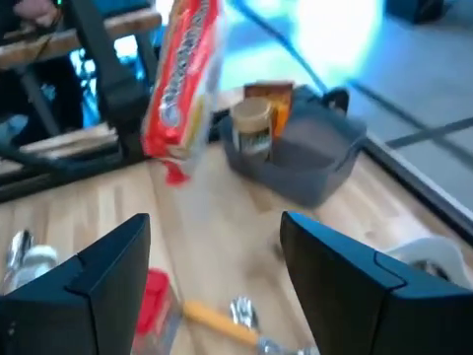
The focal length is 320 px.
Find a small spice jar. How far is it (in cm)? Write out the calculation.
Position in the image: (250, 112)
Edges: (250, 98), (250, 157)
Span in the image = 157 - 98 = 59 px
Physical span ≈ 9.2 cm
Depth = focal length * physical span / span in the image = 320 * 9.2 / 59 = 49.9 cm
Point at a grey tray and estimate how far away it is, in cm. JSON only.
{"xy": [314, 159], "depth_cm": 50.5}
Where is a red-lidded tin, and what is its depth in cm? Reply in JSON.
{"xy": [161, 314], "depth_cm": 31.7}
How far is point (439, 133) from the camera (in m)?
1.736
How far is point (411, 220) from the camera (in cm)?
42.0
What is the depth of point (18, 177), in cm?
62.6
